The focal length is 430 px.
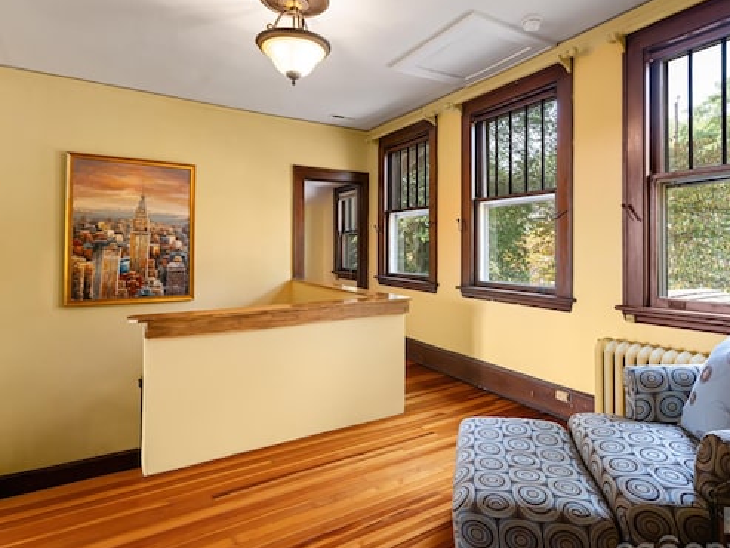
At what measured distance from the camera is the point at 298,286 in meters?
5.02

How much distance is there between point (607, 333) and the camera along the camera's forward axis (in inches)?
110

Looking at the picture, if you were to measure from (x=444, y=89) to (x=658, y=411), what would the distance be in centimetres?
329

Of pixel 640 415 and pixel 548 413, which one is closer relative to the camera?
pixel 640 415

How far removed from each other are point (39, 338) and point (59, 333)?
0.47ft

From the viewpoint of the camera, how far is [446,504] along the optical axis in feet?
6.93

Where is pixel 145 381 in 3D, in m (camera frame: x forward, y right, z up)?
(2.44, -1.18, -0.58)

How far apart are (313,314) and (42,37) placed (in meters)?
2.79

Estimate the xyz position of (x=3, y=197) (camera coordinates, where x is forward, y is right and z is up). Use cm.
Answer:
(388, -299, 63)

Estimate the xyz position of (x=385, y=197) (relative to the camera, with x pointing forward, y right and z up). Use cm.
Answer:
(540, 28, 96)

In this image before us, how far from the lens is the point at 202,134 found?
4.66 metres

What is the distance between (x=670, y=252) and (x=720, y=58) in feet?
3.68

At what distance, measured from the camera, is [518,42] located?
3.04 m

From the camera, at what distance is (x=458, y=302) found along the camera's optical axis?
4.15m

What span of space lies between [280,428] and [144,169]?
3.01 m

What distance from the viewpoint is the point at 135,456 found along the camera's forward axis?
14.5 ft

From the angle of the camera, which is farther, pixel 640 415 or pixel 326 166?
pixel 326 166

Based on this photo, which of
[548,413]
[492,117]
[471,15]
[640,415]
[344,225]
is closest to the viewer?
[640,415]

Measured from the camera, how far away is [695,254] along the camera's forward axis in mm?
2403

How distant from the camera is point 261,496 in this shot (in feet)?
7.39

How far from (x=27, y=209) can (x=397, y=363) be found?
345 centimetres

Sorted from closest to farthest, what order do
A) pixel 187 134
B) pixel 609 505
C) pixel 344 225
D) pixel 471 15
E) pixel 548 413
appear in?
1. pixel 609 505
2. pixel 471 15
3. pixel 548 413
4. pixel 187 134
5. pixel 344 225

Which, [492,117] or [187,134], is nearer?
[492,117]
